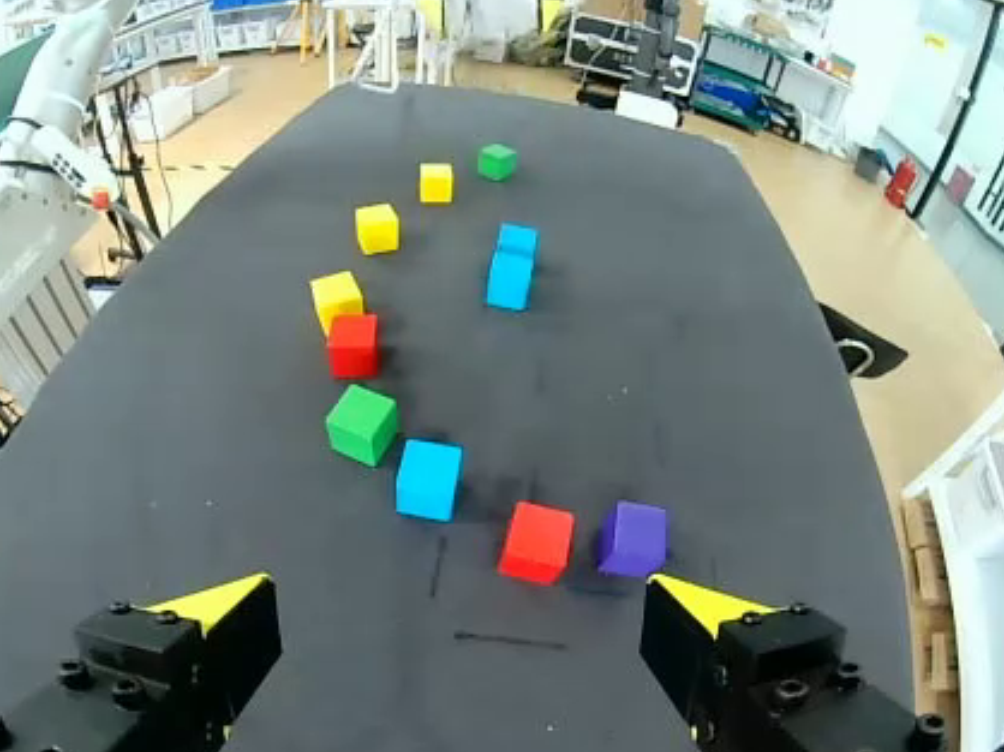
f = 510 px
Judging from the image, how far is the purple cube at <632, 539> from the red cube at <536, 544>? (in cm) 5.0
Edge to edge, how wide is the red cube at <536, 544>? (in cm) 3.1
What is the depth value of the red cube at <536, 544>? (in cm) 23.7
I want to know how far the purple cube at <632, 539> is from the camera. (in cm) 24.3
